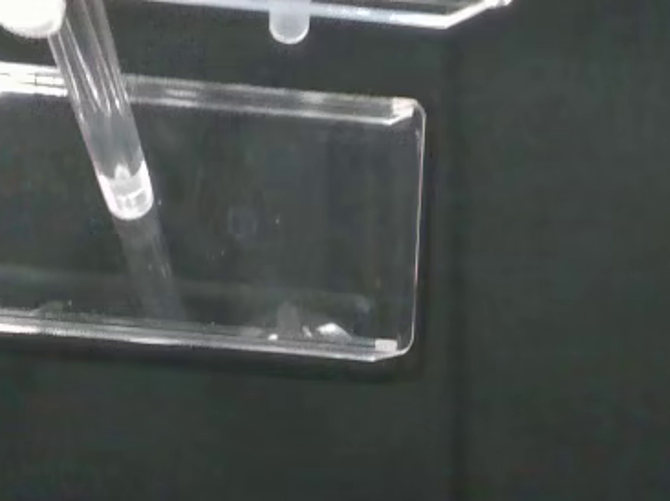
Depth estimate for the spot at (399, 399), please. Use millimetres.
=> Close to 363 millimetres.
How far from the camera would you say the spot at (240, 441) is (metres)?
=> The spot at (240, 441) sits about 0.355 metres away.
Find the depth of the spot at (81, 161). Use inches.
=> Looks like 15.3 inches.
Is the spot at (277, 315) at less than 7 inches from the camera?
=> No.
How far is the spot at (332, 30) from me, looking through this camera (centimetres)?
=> It's roughly 41.8 centimetres from the lens.
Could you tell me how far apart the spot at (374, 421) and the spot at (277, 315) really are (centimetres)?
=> Close to 4.8 centimetres.
